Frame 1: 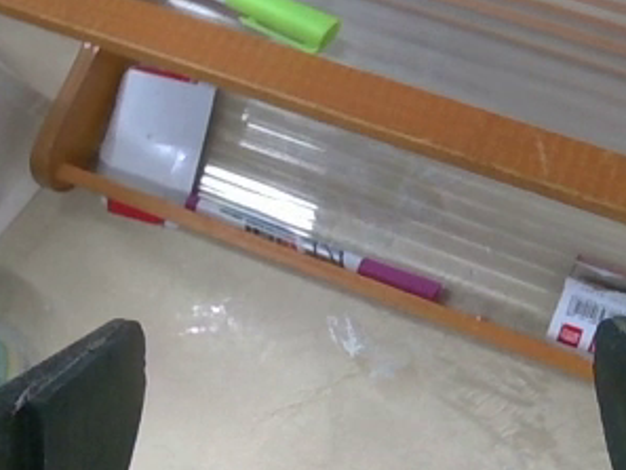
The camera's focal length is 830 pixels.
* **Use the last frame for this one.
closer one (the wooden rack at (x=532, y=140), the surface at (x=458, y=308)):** wooden rack at (x=532, y=140)
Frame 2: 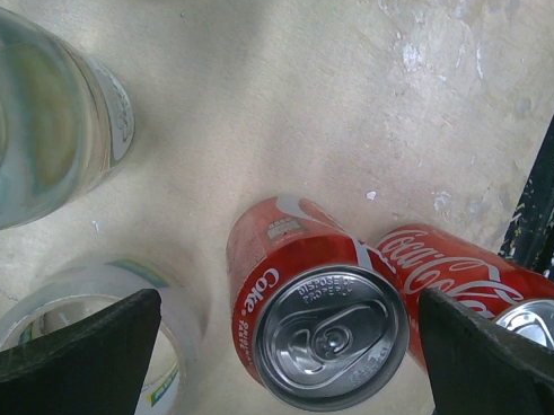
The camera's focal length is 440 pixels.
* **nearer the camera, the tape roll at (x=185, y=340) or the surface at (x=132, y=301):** surface at (x=132, y=301)
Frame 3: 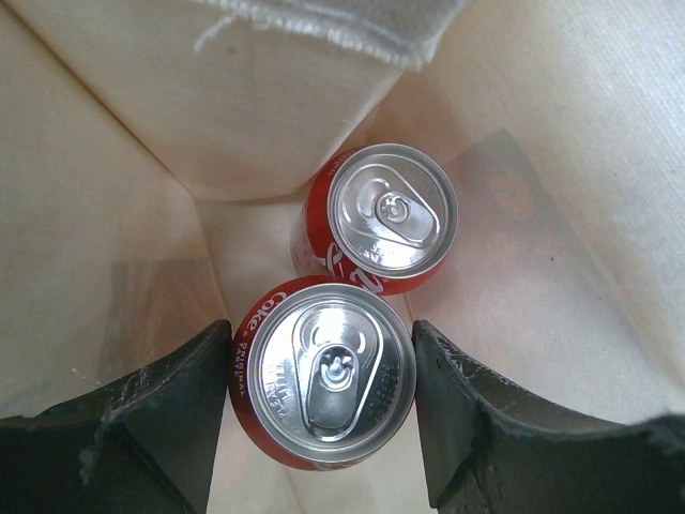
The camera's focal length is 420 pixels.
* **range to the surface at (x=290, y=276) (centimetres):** 26.2
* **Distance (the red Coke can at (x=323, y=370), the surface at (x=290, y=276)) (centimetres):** 14.0
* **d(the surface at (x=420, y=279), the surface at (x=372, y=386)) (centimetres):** 5.9
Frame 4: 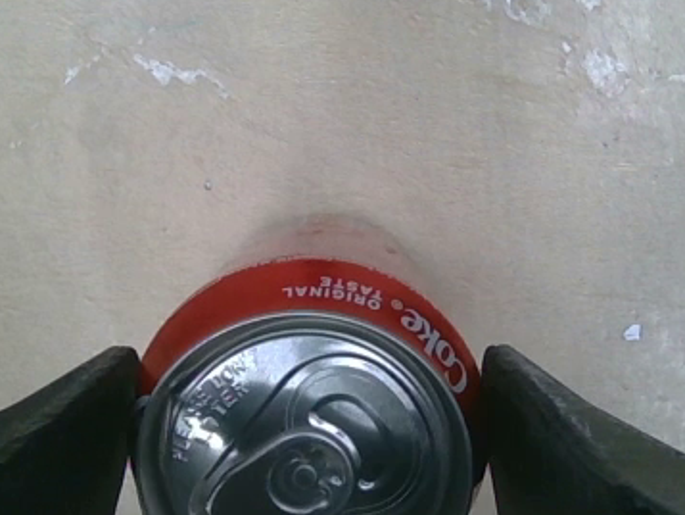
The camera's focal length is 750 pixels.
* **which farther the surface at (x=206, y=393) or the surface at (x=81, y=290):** surface at (x=81, y=290)
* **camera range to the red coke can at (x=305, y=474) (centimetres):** 11.7
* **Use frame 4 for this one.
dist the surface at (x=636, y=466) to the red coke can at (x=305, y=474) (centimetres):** 5.1
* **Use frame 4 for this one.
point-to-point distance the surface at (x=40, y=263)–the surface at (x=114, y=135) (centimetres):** 4.7
